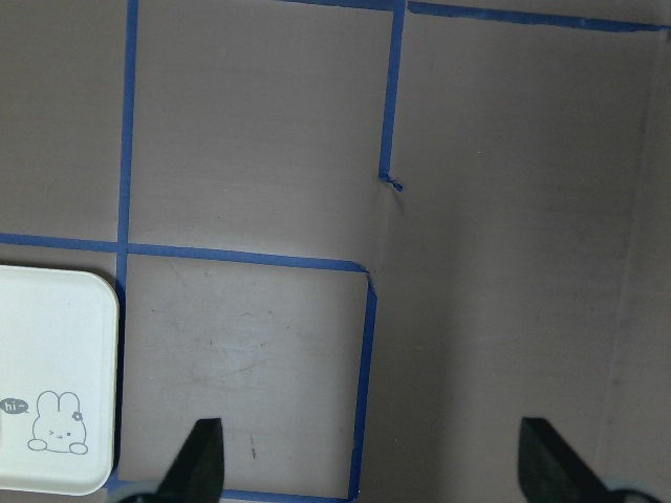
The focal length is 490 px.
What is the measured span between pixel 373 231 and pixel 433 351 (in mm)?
131

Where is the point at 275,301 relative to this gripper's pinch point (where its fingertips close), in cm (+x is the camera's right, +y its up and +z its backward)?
(-7.3, 1.2, -30.7)

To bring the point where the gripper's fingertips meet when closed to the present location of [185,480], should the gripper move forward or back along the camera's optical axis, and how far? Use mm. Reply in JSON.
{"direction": "back", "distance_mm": 48}

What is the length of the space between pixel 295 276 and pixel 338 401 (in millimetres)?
131

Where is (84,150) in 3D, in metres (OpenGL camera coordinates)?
(-0.237, 0.096, -0.453)

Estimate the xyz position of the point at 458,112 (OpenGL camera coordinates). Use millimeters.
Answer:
(111, 130, -449)

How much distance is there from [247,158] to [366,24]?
0.163 m

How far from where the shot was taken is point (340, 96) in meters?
0.448

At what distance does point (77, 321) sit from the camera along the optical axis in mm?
467

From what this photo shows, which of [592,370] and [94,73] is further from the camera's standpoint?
[592,370]

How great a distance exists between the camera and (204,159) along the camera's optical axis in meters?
0.454

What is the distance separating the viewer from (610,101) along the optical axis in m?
0.449

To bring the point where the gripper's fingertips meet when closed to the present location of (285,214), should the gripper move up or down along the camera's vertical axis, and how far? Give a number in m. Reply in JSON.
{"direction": "up", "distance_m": 0.095}

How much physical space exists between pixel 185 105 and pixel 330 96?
135 mm

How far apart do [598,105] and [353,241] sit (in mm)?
259

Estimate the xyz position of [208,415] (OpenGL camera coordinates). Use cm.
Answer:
(-12.8, -16.0, -47.9)

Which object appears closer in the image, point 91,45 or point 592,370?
point 91,45

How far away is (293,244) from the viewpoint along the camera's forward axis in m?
0.462

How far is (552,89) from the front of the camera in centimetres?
44.8

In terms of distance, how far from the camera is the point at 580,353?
1.552 feet

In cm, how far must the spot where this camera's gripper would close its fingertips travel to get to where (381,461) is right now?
35.8

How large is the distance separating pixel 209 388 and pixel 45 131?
287mm

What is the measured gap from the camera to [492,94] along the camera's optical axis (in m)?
0.448

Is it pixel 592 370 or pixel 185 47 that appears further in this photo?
pixel 592 370

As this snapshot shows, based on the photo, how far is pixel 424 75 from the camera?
1.464 ft
